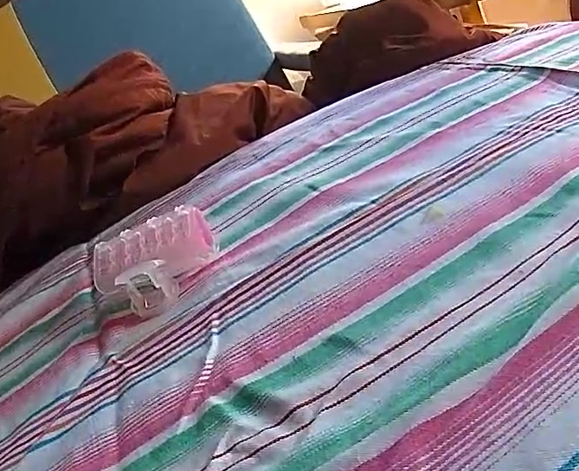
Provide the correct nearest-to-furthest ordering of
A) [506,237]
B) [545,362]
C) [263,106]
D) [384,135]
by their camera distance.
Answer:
[545,362], [506,237], [384,135], [263,106]

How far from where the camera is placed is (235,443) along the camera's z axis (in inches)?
6.34

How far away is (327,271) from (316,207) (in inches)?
2.70

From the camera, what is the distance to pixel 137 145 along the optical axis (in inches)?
16.20

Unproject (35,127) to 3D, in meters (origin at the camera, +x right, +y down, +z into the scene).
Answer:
(-0.188, -0.091, 0.368)

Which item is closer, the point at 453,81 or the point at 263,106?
the point at 453,81

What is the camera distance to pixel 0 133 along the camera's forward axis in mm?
438

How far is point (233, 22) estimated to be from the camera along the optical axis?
0.950 metres

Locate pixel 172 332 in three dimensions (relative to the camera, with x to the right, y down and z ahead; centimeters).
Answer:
(-5.4, 4.4, 24.1)

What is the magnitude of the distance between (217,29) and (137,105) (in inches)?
23.66

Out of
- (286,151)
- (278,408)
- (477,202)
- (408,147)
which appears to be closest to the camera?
(278,408)

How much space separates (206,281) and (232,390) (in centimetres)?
9.2

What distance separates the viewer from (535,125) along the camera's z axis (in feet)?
0.948

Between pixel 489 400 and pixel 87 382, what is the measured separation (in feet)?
0.597

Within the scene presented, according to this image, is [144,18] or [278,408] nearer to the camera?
[278,408]

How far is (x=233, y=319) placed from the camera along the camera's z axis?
0.230m

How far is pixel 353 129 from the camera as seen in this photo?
1.266ft

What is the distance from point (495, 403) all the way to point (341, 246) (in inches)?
4.89

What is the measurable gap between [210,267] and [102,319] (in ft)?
0.222

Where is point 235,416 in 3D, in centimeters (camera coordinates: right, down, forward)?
(-1.8, 6.1, 17.4)

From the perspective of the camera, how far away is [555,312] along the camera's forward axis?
156mm

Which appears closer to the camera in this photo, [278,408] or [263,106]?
[278,408]

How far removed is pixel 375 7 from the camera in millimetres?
503
